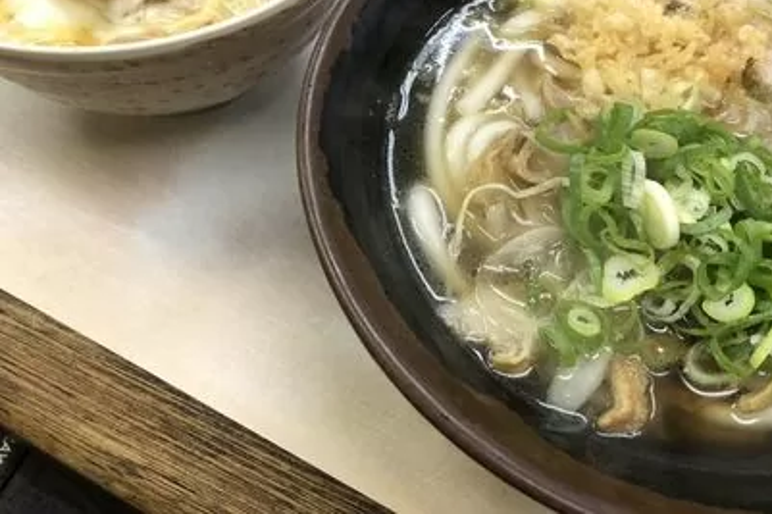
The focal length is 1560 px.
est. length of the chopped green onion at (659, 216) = 2.0 centimetres.
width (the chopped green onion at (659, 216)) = 1.0 centimetres.
